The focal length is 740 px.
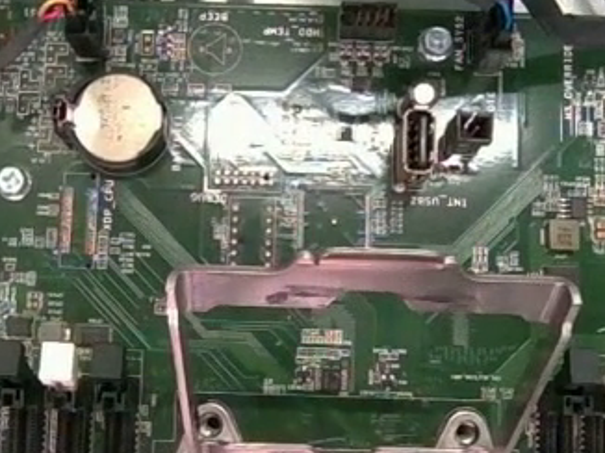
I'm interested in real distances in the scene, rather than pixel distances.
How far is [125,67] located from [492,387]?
0.362 feet

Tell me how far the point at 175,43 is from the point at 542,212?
0.305 feet

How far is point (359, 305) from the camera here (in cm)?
16.5

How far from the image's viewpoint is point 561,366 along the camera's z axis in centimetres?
15.0

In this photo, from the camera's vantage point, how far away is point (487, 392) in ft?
0.53

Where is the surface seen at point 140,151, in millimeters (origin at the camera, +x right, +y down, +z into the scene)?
(-36, -16, 164)

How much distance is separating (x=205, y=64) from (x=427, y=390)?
0.09 metres

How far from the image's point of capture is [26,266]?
6.44 inches

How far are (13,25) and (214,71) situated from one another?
48mm

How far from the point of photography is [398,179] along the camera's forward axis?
16.9 centimetres

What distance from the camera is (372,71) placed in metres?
0.17

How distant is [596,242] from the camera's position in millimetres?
170

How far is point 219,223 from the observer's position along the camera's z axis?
0.17 meters

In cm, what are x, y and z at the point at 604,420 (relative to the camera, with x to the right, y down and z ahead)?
(6.5, 4.2, 15.7)

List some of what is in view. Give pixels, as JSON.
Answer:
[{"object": "raised metal load plate", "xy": [368, 275]}]
